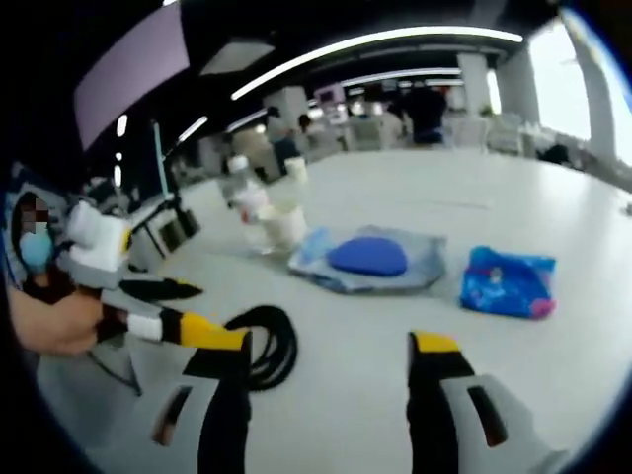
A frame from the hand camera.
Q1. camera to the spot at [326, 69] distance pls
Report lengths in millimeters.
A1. Seen from the camera, the spot at [326, 69] lies at a depth of 3398 millimeters.

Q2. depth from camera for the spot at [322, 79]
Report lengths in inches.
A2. The spot at [322, 79] sits 138.5 inches from the camera.

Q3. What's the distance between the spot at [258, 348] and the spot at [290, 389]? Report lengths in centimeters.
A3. The real-world distance between the spot at [258, 348] and the spot at [290, 389] is approximately 6.6 centimeters.

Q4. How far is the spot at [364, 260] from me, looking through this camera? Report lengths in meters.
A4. The spot at [364, 260] lies at roughly 0.277 meters from the camera.

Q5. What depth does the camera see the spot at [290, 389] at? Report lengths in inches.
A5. The camera is separated from the spot at [290, 389] by 6.2 inches.

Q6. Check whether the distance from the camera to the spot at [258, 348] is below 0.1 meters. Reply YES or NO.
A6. NO.

